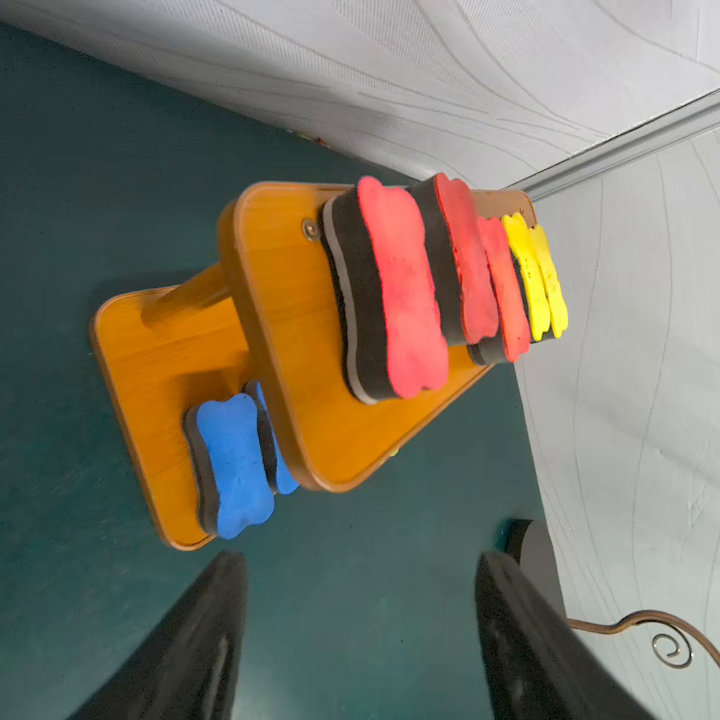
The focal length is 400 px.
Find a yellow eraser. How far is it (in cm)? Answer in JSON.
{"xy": [515, 226], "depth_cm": 22.9}
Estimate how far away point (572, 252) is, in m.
0.60
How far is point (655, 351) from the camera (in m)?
0.55
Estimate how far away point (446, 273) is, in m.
0.16
